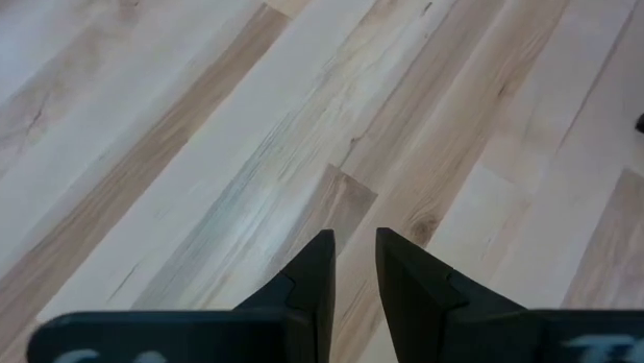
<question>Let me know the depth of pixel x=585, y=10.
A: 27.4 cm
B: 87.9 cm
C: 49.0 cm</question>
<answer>A: 27.4 cm</answer>
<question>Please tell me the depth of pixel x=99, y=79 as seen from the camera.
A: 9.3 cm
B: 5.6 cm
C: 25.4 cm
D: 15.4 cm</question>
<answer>C: 25.4 cm</answer>
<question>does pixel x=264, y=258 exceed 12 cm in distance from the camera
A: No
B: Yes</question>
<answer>B: Yes</answer>
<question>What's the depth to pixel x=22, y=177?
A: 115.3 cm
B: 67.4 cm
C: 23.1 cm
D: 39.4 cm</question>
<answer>C: 23.1 cm</answer>
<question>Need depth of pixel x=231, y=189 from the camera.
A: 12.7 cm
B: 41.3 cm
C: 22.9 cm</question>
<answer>C: 22.9 cm</answer>
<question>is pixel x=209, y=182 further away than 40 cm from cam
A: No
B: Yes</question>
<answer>A: No</answer>
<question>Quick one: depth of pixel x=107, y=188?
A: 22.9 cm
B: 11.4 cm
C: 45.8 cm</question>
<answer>A: 22.9 cm</answer>
